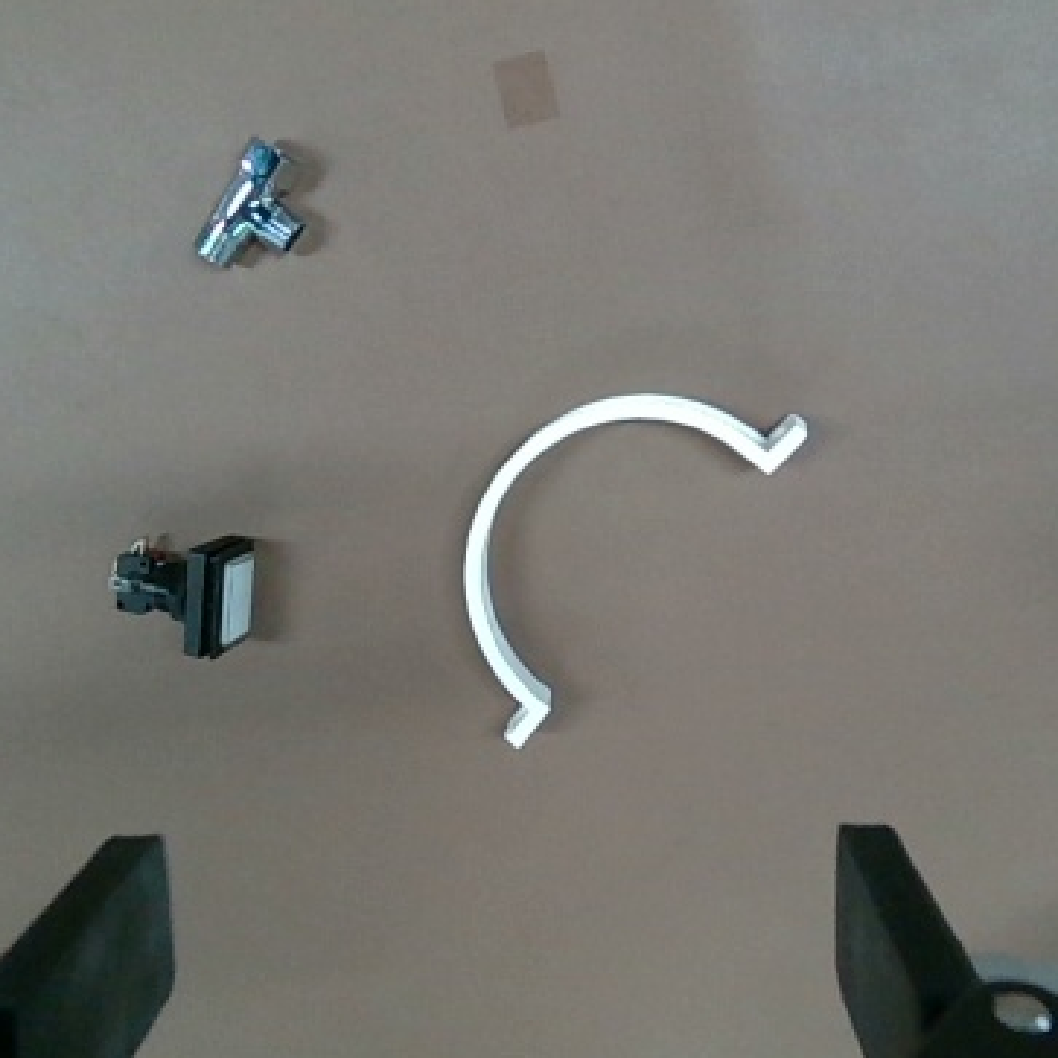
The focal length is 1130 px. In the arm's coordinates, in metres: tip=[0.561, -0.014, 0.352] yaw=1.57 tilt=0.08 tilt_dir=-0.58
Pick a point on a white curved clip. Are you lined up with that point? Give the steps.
White curved clip: at (762, 450)
Going straight down, the gripper lands at: (594, 439)
Offset right in the image ≈ 0.074 m
Offset up in the image ≈ -0.002 m
Image right, in the arm's axes = (cos(yaw), sin(yaw)) = (cos(1.57), sin(1.57)) = (0.001, 1.000)
Image up, in the arm's axes = (-sin(yaw), cos(yaw)) = (-1.000, 0.001)
Move = offset right × image right + offset up × image up = 0.074 × (0.001, 1.000) + (-0.002) × (-1.000, 0.001) = (0.002, 0.074) m
Goal = tip + move = (0.561, -0.014) + (0.002, 0.074) = (0.563, 0.060) m
Distance to move = √(0.002² + 0.074²) = 0.074 m
Lined up (within 0.02 m)? 0.074 ≥ 0.02, so no
